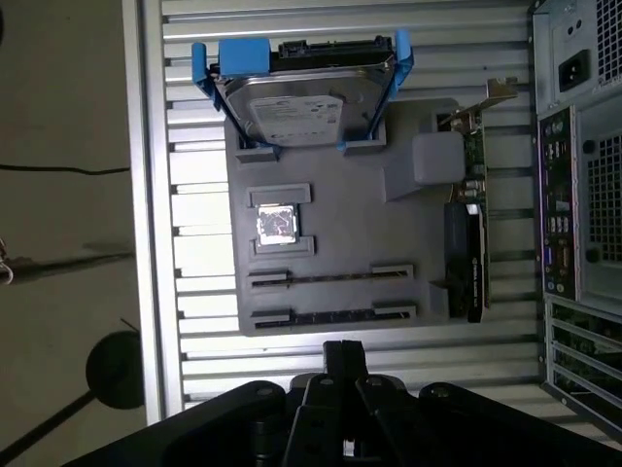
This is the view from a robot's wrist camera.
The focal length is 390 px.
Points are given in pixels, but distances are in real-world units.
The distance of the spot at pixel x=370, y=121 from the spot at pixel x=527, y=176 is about 176 mm.
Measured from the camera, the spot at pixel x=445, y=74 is 357 mm away.
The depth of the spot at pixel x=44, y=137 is 1176 mm.
